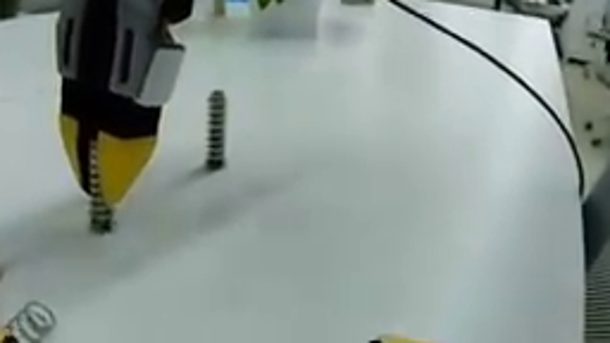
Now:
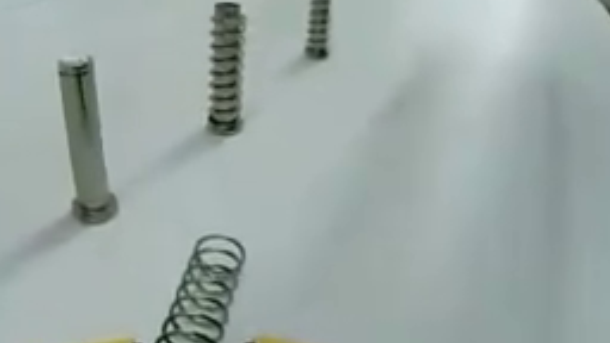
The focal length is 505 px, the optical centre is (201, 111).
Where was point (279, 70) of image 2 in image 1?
[176, 178]
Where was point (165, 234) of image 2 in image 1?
[24, 300]
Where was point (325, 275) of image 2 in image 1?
[115, 342]
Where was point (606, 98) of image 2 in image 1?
[493, 207]
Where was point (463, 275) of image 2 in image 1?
out of view
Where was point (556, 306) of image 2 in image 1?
out of view
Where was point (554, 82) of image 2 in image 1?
[441, 191]
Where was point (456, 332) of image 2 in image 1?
out of view
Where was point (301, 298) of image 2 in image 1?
out of view
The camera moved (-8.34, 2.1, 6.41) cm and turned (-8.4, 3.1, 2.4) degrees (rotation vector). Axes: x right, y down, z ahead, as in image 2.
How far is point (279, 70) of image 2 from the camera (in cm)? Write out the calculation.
In image 1: (176, 178)
Lens distortion: small
Without the rotation = (176, 178) rotated by (8.4, -3.1, -2.4) degrees = (150, 105)
Parallax in x = 150 - 279 = -129 px
Pixels from centre = 150 - 201 = -51 px
Depth = (focal length * move right - pixels from centre * move ahead) / parallax = (505 * (-8.34) - (-51) * 6.41) / (-129) = (-4211.7 - (-326.91)) / (-129) = -3884.79 / (-129) = 30.1 cm
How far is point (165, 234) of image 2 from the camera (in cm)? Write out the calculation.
In image 1: (24, 300)
Lens distortion: too large to triangulate
Depth ≈ 16.8 cm
